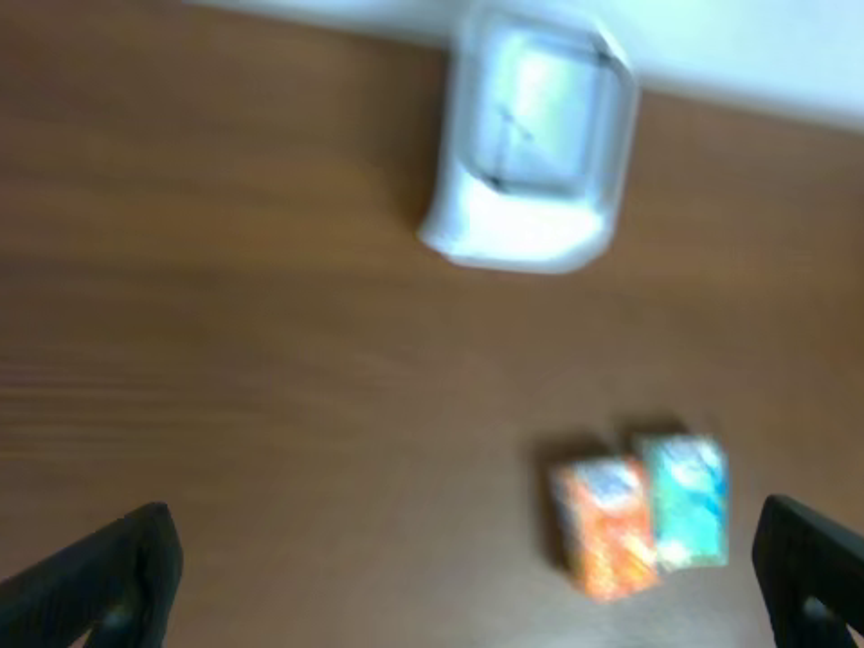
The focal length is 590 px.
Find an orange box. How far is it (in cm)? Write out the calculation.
Position in the image: (600, 486)
Opposite edges: (595, 459), (622, 595)
Size in pixels = √((622 - 595)² + (595 - 459)²) = 139 px
True size ≈ 8.5 cm
Distance = focal length · true size / size in pixels = 590 · 8.5 / 139 = 36.1 cm
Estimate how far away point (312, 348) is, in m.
0.333
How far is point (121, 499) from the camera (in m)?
0.296
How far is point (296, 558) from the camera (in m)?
0.322
